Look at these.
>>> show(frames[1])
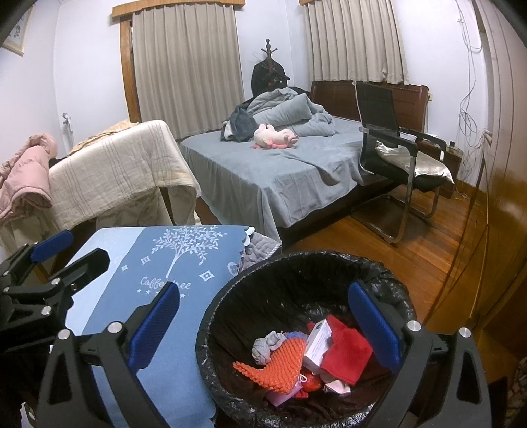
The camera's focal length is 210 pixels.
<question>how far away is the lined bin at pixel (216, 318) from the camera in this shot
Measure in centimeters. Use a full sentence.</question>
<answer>The estimated depth of the lined bin at pixel (216, 318) from the camera is 30.8cm.</answer>
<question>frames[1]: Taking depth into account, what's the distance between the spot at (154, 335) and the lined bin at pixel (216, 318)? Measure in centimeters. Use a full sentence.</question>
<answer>Going straight from the spot at (154, 335) to the lined bin at pixel (216, 318) covers 26.4cm.</answer>
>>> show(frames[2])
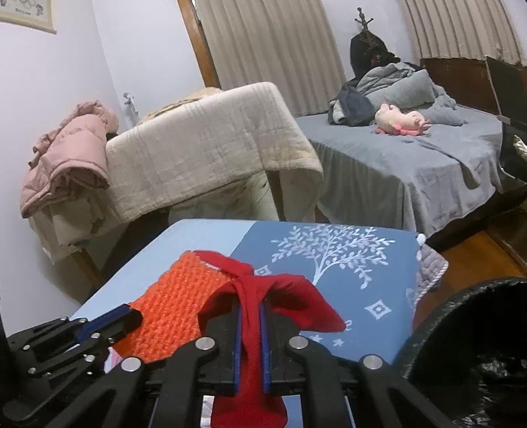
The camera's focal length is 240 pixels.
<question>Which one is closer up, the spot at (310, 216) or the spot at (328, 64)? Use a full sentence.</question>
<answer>Of the spot at (328, 64) and the spot at (310, 216), the one nearer the lens is the spot at (310, 216).</answer>
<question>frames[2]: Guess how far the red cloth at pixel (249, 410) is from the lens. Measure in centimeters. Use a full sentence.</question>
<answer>From where the picture was taken, the red cloth at pixel (249, 410) is about 8.1cm away.</answer>
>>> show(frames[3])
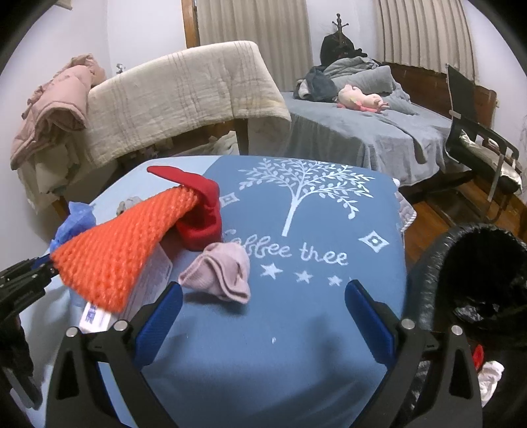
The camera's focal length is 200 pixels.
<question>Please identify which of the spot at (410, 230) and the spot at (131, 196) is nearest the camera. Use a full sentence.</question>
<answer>From the camera's viewpoint, the closer of the spot at (410, 230) and the spot at (131, 196) is the spot at (131, 196).</answer>
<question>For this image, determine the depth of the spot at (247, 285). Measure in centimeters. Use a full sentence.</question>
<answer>The distance from the camera to the spot at (247, 285) is 14.1cm.</answer>
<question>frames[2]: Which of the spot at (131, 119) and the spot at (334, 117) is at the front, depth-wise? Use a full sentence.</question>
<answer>Comparing the spot at (131, 119) and the spot at (334, 117), the smaller distance from the camera belongs to the spot at (334, 117).</answer>
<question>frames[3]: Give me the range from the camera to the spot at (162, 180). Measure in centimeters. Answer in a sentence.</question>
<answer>The distance between the camera and the spot at (162, 180) comes out to 34.8cm.</answer>
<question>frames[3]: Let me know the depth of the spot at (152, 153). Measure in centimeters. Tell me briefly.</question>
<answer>The camera depth at the spot at (152, 153) is 205.4cm.</answer>
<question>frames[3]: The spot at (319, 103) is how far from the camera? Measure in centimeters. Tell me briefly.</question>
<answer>The spot at (319, 103) lies at roughly 115.8cm from the camera.</answer>
